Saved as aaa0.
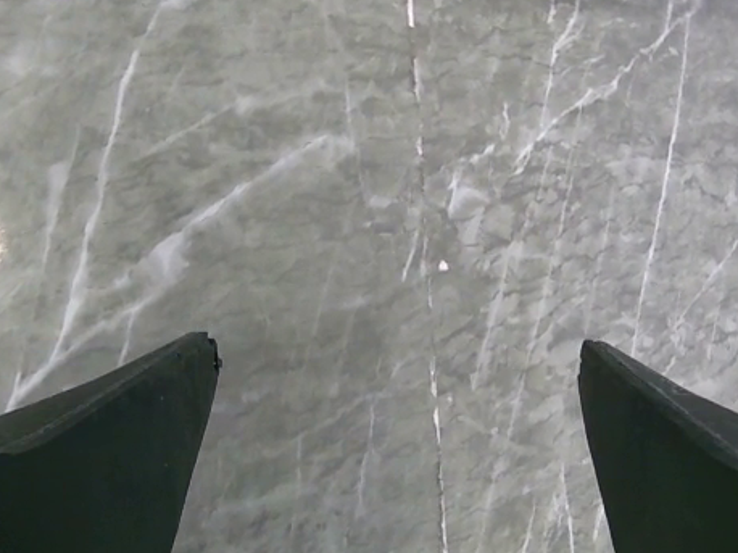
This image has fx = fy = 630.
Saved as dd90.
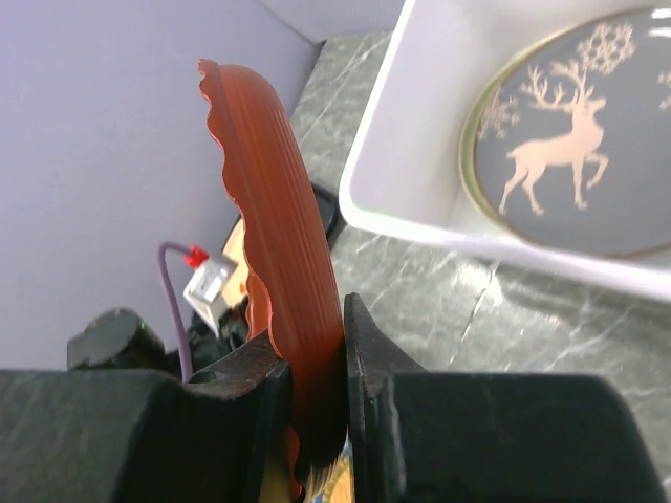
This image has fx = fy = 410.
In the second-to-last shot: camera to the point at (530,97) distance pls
About 0.325 metres
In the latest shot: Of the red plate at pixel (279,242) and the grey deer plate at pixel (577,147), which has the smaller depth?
The red plate
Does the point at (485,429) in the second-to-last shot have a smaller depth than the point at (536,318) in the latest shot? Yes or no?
Yes
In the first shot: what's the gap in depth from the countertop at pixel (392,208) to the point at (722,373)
About 0.111 metres
